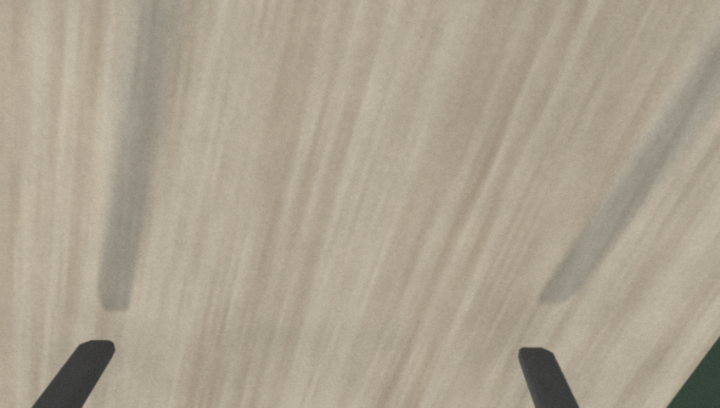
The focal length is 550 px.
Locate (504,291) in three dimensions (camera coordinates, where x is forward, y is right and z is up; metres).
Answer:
(0.115, 0.030, -0.018)

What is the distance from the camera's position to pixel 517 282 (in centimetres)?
11.4

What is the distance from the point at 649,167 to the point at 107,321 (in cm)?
11.3

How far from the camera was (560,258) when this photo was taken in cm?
11.1

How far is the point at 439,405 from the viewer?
129 mm

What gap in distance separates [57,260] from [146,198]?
0.025 meters

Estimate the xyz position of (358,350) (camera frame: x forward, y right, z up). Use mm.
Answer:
(122, 0, -32)

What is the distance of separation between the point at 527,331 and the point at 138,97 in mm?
91

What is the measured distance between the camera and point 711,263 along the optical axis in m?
0.112

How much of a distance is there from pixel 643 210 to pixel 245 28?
0.081 m

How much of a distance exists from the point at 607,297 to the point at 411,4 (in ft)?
0.237

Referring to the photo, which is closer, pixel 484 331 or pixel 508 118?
pixel 508 118

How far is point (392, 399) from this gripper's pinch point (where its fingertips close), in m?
0.026

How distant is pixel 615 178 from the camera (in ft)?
0.339

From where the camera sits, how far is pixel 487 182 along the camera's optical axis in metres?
0.104

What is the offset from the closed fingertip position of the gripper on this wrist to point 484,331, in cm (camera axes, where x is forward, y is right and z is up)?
(0.4, 3.6, 0.3)

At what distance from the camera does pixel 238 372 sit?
0.125 meters

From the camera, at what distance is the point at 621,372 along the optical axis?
0.125 m

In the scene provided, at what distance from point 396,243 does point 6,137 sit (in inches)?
2.93

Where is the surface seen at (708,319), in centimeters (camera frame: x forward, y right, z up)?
(11.8, 7.4, -2.5)

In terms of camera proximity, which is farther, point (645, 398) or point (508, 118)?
point (645, 398)

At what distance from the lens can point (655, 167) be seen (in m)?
0.102
